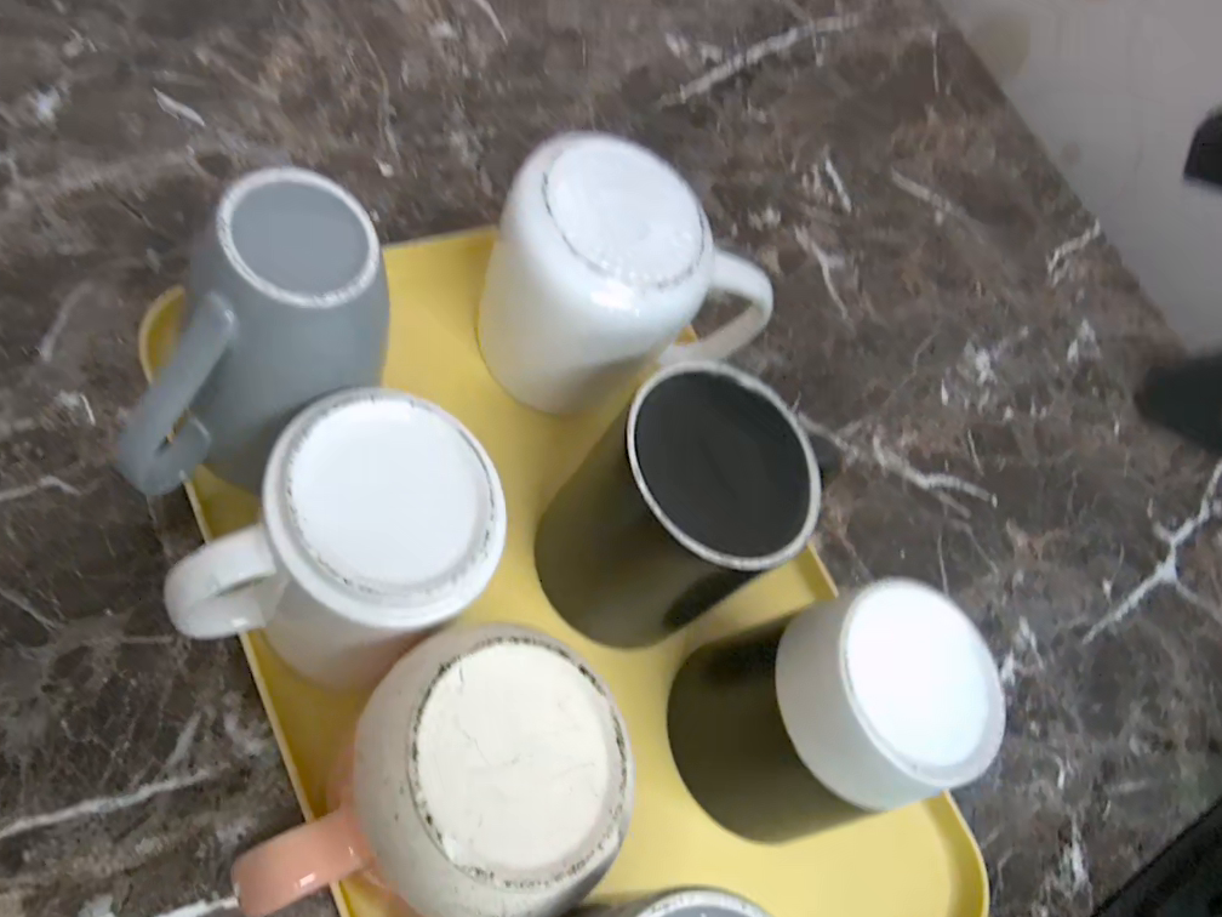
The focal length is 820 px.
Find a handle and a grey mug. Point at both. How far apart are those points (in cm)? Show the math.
Handle: at (154, 462), depth ≈ 30.8 cm
Grey mug: at (291, 305), depth ≈ 26.1 cm
Offset in the image plane ≈ 7.6 cm
Depth offset = 30.8 - 26.1 = 4.7 cm
Total distance = √(offset in the image plane² + depth offset²) = √(7.6² + 4.7²) = 8.9 cm
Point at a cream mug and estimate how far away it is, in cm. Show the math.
Location: (606, 265)
Edges: (492, 373), (697, 199)
Span in the image = √((697 - 492)² + (373 - 199)²) = 269 px
True span ≈ 11.3 cm
Depth = focal length × true span / span in the image = 820 × 11.3 / 269 = 34.4 cm
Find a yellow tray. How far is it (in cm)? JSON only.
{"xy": [881, 892], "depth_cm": 35.9}
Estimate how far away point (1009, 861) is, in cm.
38.9
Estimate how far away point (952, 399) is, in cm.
49.7
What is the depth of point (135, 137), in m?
0.39
